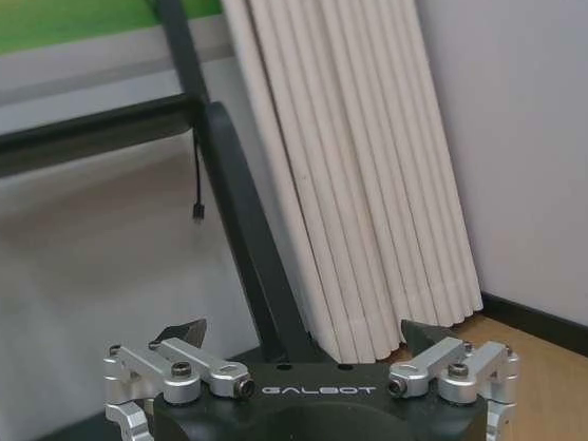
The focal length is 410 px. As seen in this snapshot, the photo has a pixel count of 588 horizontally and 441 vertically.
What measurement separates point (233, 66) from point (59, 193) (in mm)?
424

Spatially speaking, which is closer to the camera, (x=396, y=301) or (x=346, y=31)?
(x=346, y=31)

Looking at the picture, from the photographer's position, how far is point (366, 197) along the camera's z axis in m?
0.814

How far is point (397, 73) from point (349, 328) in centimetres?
50.4

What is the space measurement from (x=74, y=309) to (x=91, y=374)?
140mm

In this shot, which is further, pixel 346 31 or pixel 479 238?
pixel 479 238

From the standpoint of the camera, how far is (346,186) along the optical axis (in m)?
0.790

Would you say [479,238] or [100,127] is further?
[479,238]

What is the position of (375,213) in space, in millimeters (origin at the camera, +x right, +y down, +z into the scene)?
(159, -13, 814)

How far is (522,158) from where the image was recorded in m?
0.740

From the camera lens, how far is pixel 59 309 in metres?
0.787

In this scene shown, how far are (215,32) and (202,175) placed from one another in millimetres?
290

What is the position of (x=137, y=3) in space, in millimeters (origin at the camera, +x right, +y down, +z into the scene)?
(-298, -414, 787)

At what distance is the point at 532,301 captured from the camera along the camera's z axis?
0.816 metres

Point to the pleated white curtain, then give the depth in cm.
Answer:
(358, 156), 79.5 cm

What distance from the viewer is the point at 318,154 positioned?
2.506 feet

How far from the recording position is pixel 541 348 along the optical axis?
77.8 centimetres

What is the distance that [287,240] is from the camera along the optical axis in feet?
2.590
